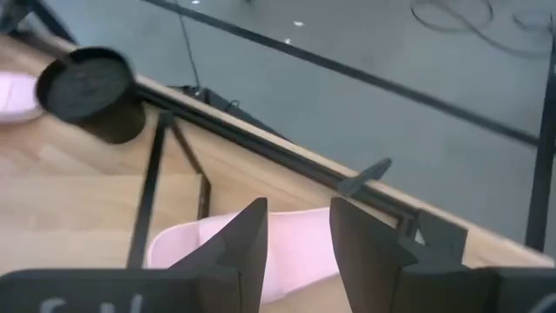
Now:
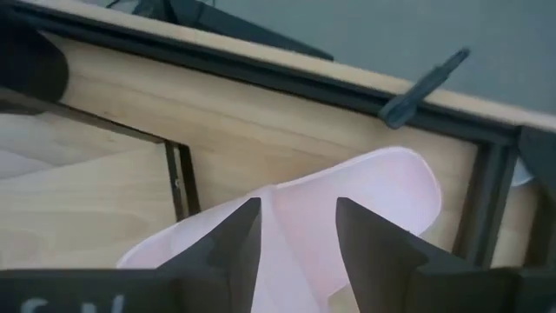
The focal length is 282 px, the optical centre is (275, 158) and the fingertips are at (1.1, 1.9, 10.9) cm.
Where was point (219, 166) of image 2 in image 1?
[226, 201]
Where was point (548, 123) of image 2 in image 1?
[435, 211]
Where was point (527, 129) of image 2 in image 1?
[423, 212]
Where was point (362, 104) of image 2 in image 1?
[327, 179]
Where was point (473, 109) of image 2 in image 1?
[393, 195]
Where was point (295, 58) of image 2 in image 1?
[294, 146]
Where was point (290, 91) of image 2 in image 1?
[286, 164]
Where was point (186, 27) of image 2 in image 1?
[226, 114]
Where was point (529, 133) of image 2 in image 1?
[424, 215]
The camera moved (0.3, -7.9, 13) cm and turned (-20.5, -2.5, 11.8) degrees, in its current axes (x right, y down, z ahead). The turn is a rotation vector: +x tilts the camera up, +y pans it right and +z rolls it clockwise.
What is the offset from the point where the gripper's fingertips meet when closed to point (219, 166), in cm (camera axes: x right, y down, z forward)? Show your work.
Match in image 1: (226, 201)
Lens distortion: small
With the camera's turn undone = (226, 201) rotated by (20.5, 2.5, -11.8) degrees = (238, 108)
Shift in y = 108 - 166 = -58 px
Pixels from centre = 108 - 158 = -50 px
Depth = (focal length × move down - pixels from centre × move ahead) / shift = (282 × (-7.9) - (-50) × 13) / (-58) = (-2227.8 - (-650)) / (-58) = -1577.8 / (-58) = 27.2 cm
Right of the camera = (x - centre x) × depth / focal length = (219 - 275) × 27.2 / 282 = -5.4 cm
Down from the camera = (y - centre y) × depth / focal length = (166 - 158) × 27.2 / 282 = 0.8 cm
Offset = (right, down, depth) - fingertips = (-5.4, 0.8, 27.2) - (1.1, 1.9, 10.9) = (-6.5, -1.1, 16.3) cm
Between the fingers? no
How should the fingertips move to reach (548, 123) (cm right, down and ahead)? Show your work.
Match in image 1: (435, 211)
Lens distortion: small
With the camera's turn undone = (435, 211) rotated by (20.5, 2.5, -11.8) degrees = (452, 73)
Shift in x = 452 - 548 = -96 px
Pixels from centre = 452 - 275 = 177 px
Depth = (focal length × move right - pixels from centre × move ahead) / shift = (282 × 0.3 - 177 × 13) / (-96) = (84.6 - 2301) / (-96) = -2216.4 / (-96) = 23.1 cm
Right of the camera ≈ 22.7 cm
Down from the camera ≈ -2.9 cm
Offset = (right, down, depth) - fingertips = (22.7, -2.9, 23.1) - (1.1, 1.9, 10.9) = (21.6, -4.8, 12.2) cm
Between the fingers? no
